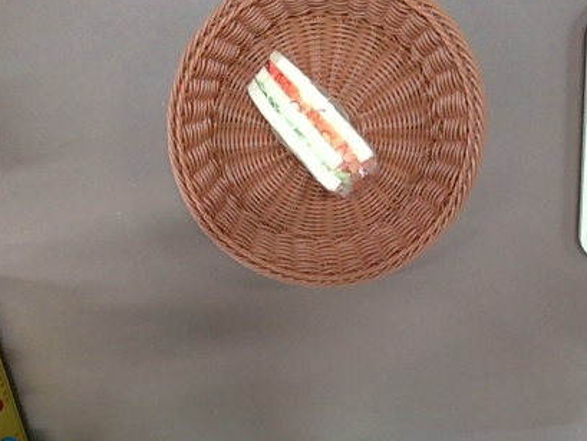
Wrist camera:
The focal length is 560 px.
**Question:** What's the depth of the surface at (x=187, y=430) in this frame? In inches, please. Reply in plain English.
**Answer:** From where the picture was taken, the surface at (x=187, y=430) is about 26.1 in away.

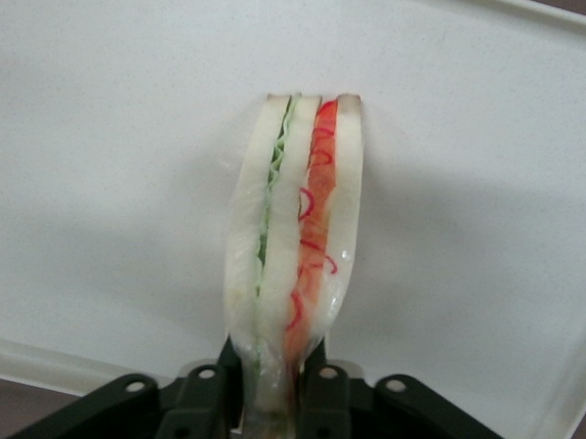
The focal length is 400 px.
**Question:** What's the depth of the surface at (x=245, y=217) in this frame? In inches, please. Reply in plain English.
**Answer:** From where the picture was taken, the surface at (x=245, y=217) is about 6.0 in away.

